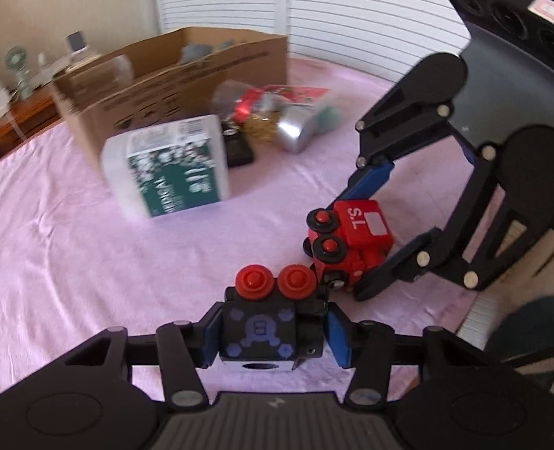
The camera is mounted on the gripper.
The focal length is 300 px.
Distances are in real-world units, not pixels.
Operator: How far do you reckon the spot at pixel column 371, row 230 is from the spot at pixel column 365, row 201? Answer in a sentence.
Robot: The distance from the spot at pixel column 371, row 230 to the spot at pixel column 365, row 201 is 2.3 centimetres.
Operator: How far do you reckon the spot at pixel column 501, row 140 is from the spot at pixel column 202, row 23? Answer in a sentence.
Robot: The distance from the spot at pixel column 501, row 140 to the spot at pixel column 202, row 23 is 113.0 centimetres.
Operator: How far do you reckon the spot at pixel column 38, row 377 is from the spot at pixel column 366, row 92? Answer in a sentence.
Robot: The distance from the spot at pixel column 38, row 377 to the spot at pixel column 366, row 92 is 41.9 centimetres.
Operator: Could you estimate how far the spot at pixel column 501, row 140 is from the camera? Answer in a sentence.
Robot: The z-distance from the camera to the spot at pixel column 501, row 140 is 11.3 centimetres.
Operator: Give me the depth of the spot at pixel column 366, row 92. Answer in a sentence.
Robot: From the look of it, the spot at pixel column 366, row 92 is 36.4 centimetres from the camera.
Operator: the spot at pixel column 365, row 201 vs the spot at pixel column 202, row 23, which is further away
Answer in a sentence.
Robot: Of the two, the spot at pixel column 365, row 201 and the spot at pixel column 202, row 23, the farther is the spot at pixel column 202, row 23.
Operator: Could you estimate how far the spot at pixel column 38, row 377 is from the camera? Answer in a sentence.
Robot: The spot at pixel column 38, row 377 lies at roughly 5.0 centimetres from the camera.
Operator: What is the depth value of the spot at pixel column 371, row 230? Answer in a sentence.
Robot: In camera coordinates, the spot at pixel column 371, row 230 has a depth of 16.6 centimetres.
